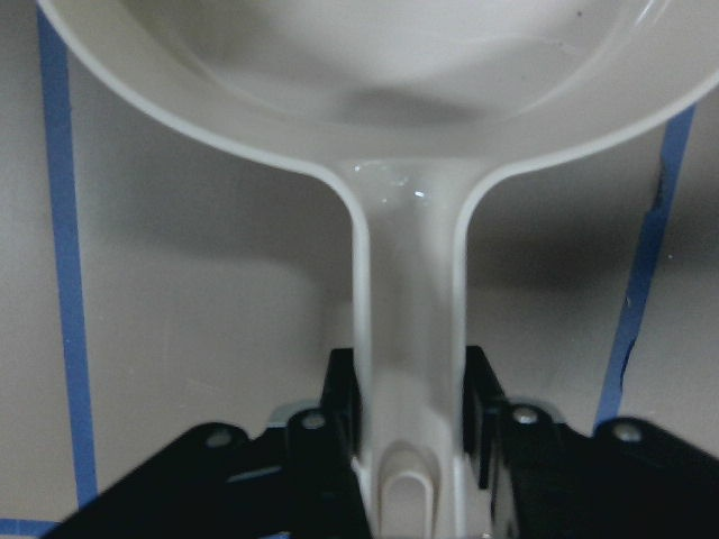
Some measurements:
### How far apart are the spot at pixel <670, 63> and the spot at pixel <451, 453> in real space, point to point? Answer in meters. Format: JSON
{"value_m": 0.129}

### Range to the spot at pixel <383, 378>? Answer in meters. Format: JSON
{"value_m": 0.149}

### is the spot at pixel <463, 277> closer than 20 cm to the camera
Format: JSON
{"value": true}

